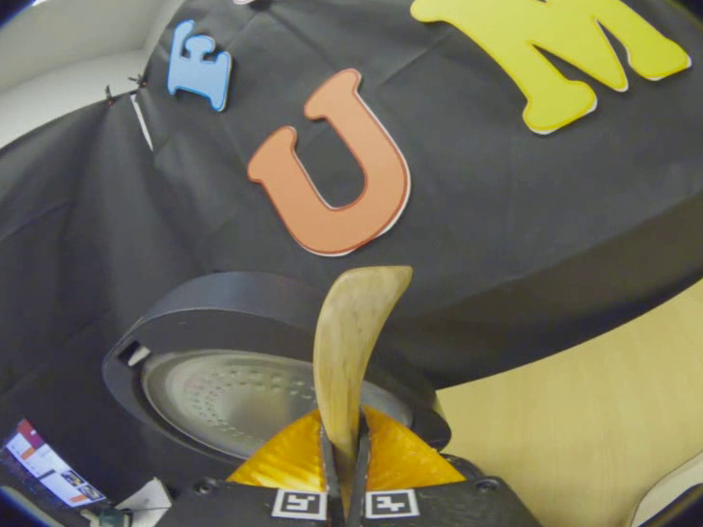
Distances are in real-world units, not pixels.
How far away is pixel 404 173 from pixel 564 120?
295 millimetres

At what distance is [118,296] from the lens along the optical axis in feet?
2.291

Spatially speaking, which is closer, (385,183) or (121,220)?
(385,183)

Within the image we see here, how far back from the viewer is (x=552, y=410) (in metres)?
0.338

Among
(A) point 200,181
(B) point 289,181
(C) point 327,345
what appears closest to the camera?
(C) point 327,345

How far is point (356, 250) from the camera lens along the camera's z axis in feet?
2.115

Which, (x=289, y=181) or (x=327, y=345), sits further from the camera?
(x=289, y=181)

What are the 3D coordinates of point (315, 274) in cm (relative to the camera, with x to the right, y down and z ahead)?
(-8.1, 2.6, 72.4)

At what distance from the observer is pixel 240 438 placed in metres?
0.213

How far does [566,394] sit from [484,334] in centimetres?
24.7

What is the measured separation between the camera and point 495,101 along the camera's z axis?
1.292ft

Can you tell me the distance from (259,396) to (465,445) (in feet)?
1.221

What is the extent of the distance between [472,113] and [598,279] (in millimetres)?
370

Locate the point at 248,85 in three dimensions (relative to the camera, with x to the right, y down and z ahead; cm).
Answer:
(-23.2, -47.9, 60.5)

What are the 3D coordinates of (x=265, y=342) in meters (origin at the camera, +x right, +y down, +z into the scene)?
(-0.039, 0.041, 0.138)

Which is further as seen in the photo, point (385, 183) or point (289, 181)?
point (289, 181)

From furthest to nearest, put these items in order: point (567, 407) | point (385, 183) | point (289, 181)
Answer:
1. point (289, 181)
2. point (385, 183)
3. point (567, 407)

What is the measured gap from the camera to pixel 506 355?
22.50 inches

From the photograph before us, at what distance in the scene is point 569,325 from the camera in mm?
482

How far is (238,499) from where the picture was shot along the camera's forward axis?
0.057 m

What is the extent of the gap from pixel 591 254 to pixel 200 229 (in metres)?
0.960

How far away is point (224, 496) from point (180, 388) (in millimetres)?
152

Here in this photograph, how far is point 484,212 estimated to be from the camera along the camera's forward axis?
1.589 ft
